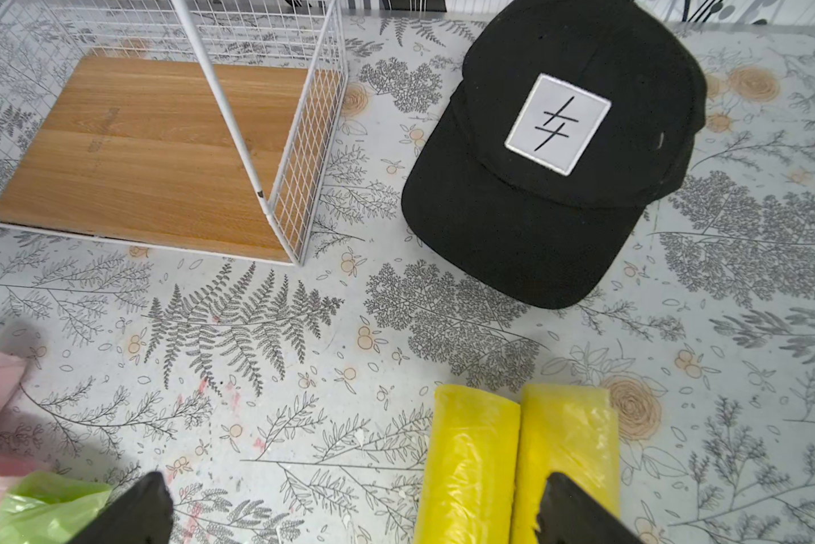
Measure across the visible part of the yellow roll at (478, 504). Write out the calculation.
True size ≈ 4.7 cm
Edge pixels: (420, 499), (511, 508)
Size in pixels = √((511 - 420)² + (508 - 499)²) = 91 px
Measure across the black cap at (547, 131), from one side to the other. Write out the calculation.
True size ≈ 16.7 cm
Edge pixels: (463, 63), (643, 209)
Size in pixels = √((643 - 463)² + (209 - 63)²) = 232 px
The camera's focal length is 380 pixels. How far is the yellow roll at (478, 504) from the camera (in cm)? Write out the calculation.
Distance = focal length × true size / size in pixels = 380 × 4.7 / 91 = 19.6 cm
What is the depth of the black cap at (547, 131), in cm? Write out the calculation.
Distance = focal length × true size / size in pixels = 380 × 16.7 / 232 = 27.4 cm
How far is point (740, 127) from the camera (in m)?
0.315
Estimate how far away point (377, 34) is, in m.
0.395
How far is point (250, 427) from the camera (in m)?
0.269
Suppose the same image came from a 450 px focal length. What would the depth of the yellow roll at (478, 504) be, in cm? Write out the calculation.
Distance = focal length × true size / size in pixels = 450 × 4.7 / 91 = 23.2 cm
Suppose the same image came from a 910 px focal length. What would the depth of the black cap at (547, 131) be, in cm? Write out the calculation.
Distance = focal length × true size / size in pixels = 910 × 16.7 / 232 = 65.5 cm
